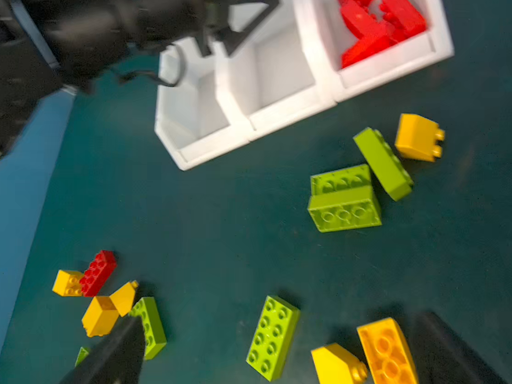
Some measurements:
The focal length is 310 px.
- the yellow lego at (394,375) distance (gripper tips): 209 millimetres
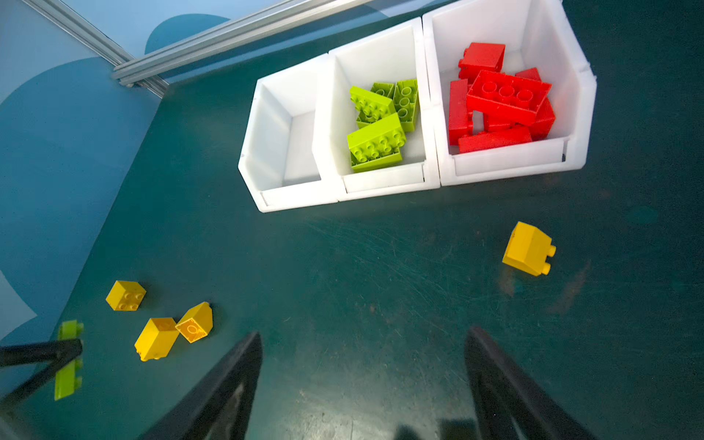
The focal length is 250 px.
- the end white bin at (529,25) distance (gripper tips): 353 millimetres
